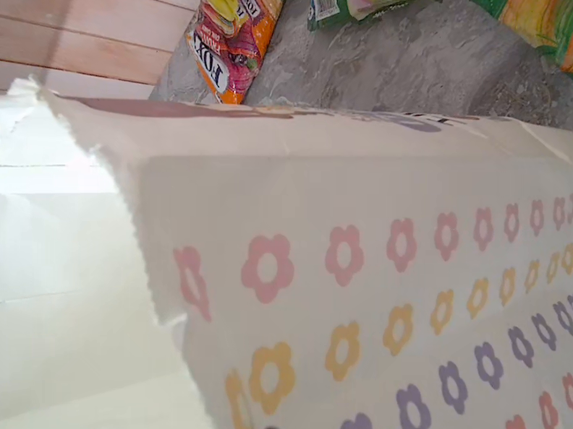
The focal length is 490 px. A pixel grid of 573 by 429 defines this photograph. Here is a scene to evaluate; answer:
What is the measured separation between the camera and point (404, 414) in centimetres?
12.0

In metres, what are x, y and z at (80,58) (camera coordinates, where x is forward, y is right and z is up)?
(0.590, -0.264, 0.187)

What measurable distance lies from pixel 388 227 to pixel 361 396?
0.036 meters

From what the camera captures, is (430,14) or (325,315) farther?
(430,14)

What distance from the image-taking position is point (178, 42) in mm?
618

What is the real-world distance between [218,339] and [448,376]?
0.080 metres

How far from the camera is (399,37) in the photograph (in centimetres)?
35.3

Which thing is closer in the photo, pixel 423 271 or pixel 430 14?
pixel 423 271

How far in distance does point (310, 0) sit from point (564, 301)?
0.318 metres

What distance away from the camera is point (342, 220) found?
107 mm

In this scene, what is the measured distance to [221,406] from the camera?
8.1 centimetres

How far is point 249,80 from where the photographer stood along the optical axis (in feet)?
1.549

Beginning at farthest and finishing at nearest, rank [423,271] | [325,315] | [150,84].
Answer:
[150,84], [423,271], [325,315]

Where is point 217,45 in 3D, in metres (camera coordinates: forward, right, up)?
(0.477, -0.072, 0.162)

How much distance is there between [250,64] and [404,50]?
0.168m

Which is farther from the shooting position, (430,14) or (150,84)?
(150,84)

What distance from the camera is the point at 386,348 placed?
119 mm

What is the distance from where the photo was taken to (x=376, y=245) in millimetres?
115

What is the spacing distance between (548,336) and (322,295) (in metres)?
0.123

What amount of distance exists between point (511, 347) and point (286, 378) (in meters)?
0.101

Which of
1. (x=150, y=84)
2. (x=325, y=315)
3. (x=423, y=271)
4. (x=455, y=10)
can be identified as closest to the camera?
(x=325, y=315)

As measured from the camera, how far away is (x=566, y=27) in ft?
0.817

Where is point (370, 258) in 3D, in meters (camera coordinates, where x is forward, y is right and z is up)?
(0.113, 0.019, -0.009)
